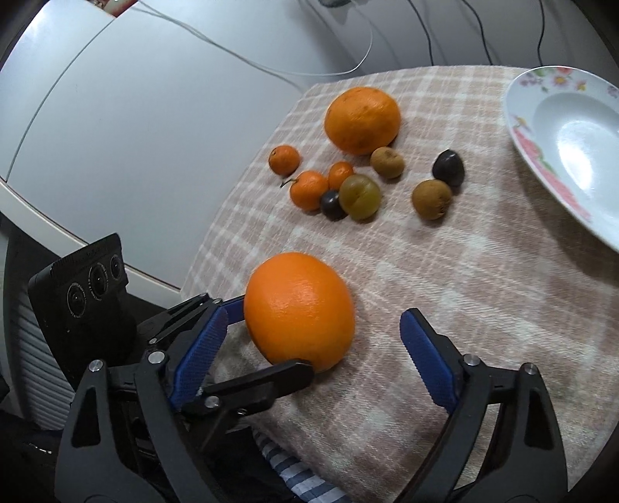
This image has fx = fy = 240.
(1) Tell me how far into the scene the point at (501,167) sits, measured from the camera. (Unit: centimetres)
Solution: 12.3 centimetres.
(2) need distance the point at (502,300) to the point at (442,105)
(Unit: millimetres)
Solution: 189 millimetres.
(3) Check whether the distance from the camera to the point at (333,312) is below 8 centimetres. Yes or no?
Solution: No.
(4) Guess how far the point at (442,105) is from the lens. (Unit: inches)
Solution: 7.1 inches.
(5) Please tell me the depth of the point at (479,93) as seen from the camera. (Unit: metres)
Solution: 0.155 metres.
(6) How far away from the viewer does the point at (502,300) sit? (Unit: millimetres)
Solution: 94 millimetres.
